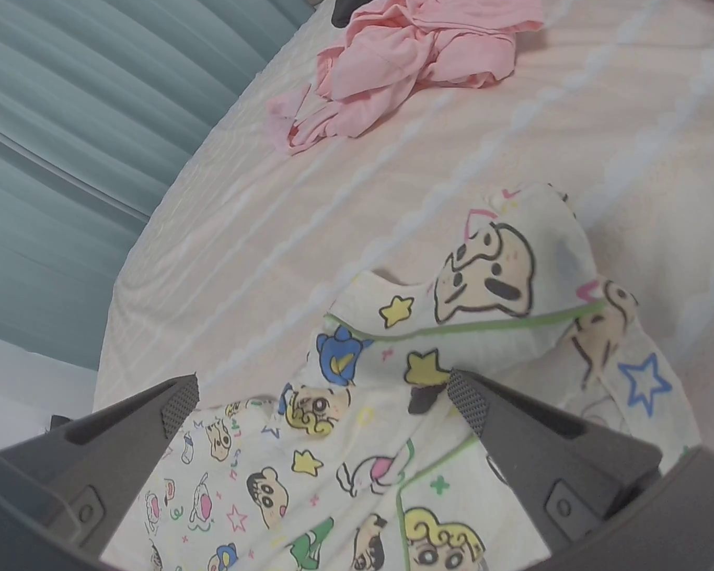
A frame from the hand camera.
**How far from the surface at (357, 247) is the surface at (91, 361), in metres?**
Estimated: 2.547 metres.

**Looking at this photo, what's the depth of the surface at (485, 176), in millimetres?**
I'd say 160 millimetres.

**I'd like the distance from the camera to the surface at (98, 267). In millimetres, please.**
The surface at (98, 267) sits about 1106 millimetres away.

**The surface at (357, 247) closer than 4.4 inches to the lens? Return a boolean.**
False

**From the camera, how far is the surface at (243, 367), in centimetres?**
The surface at (243, 367) sits about 24.1 centimetres away.

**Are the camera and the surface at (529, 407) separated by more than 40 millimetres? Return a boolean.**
True

